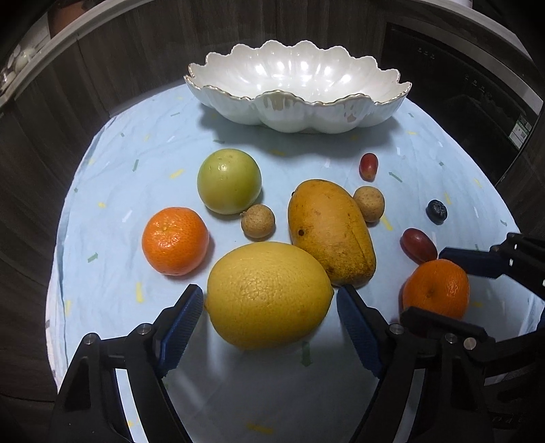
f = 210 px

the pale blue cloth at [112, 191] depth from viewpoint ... 17.4 cm
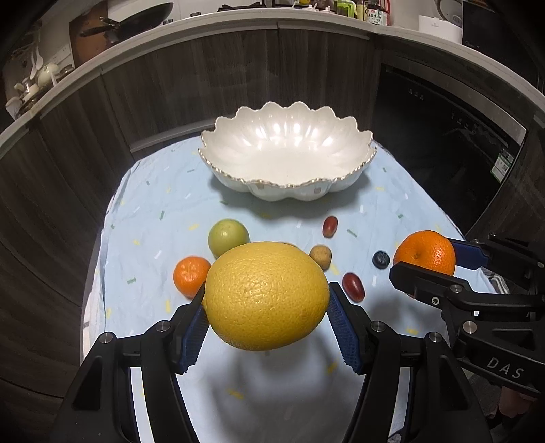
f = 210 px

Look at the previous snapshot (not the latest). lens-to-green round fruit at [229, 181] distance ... 13.0 cm
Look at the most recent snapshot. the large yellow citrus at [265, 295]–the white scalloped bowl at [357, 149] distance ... 32.7 cm
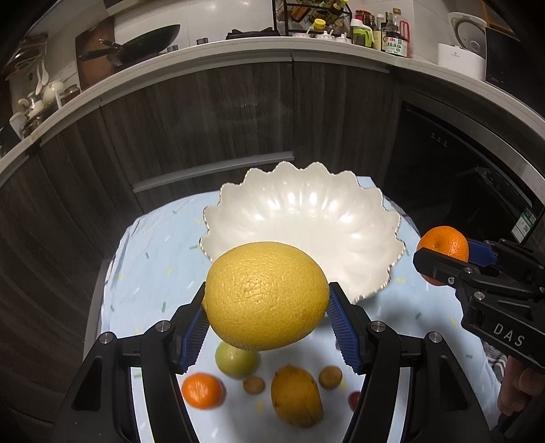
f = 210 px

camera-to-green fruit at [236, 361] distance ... 17.9 cm
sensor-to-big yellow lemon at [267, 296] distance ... 7.5 cm
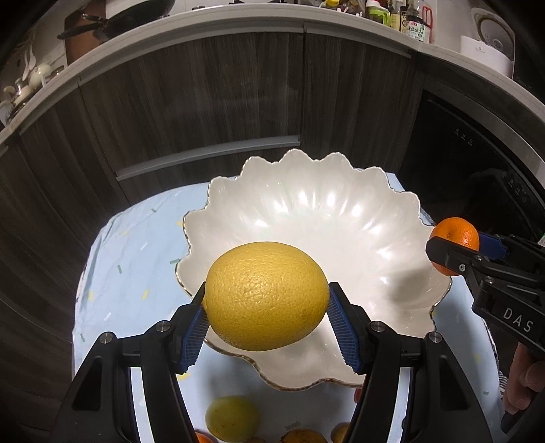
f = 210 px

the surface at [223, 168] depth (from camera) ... 59.4 cm
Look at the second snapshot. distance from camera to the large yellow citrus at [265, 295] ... 7.5 cm
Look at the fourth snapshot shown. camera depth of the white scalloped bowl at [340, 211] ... 28.1 cm
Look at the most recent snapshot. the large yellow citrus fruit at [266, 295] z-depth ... 7.4 cm
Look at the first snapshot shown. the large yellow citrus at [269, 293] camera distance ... 7.8 cm
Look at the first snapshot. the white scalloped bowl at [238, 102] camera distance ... 14.9 cm
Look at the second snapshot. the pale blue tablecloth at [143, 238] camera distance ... 26.4 cm
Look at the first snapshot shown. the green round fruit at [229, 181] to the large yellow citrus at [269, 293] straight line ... 8.1 cm
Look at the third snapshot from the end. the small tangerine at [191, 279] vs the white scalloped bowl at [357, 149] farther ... The white scalloped bowl
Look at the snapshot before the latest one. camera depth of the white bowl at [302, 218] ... 36.3 cm
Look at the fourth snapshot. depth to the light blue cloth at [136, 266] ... 24.1 cm
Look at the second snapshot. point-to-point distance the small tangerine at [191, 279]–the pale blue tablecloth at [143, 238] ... 13.1 cm
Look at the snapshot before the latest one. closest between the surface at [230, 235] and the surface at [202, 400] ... The surface at [202, 400]
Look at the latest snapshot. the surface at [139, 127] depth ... 43.0 cm
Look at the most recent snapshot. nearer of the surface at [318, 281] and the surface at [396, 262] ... The surface at [318, 281]
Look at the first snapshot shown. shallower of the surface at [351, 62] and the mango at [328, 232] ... The mango at [328, 232]
